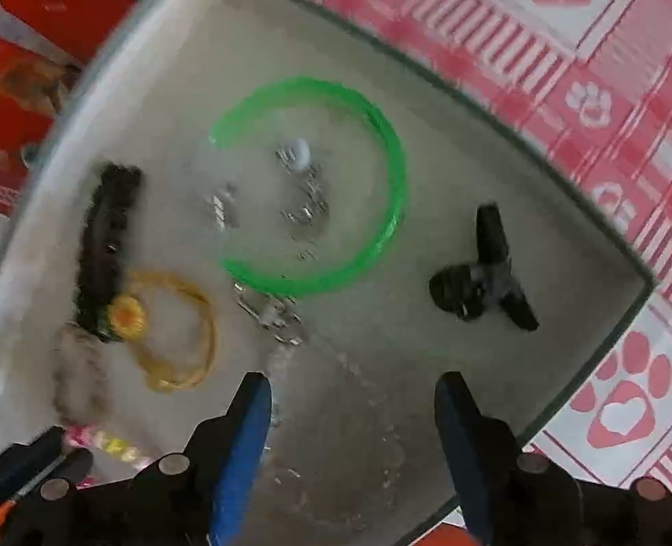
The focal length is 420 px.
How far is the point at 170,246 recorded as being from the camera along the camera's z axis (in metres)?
0.166

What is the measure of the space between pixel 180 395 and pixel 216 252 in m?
0.064

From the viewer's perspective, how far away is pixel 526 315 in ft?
0.412

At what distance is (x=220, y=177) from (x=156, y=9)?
0.084 meters

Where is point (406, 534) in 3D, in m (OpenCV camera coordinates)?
(0.022, 0.084, 0.115)

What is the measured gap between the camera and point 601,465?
0.418 ft

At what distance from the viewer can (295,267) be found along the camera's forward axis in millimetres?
151

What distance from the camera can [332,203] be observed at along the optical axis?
0.482 feet

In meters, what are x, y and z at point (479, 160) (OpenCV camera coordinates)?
(0.047, -0.037, 0.128)

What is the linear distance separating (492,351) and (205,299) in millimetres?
109

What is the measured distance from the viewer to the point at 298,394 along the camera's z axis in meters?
0.153

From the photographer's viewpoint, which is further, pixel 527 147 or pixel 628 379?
pixel 628 379

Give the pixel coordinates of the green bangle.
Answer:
[397,197]

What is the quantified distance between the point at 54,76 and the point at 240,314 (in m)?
0.409

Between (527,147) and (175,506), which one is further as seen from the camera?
(527,147)

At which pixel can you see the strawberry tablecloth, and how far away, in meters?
[670,52], 0.117 meters

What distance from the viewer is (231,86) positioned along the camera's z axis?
0.519 feet

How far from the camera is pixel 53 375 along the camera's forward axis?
190 mm

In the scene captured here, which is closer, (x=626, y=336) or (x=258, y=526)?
(x=626, y=336)
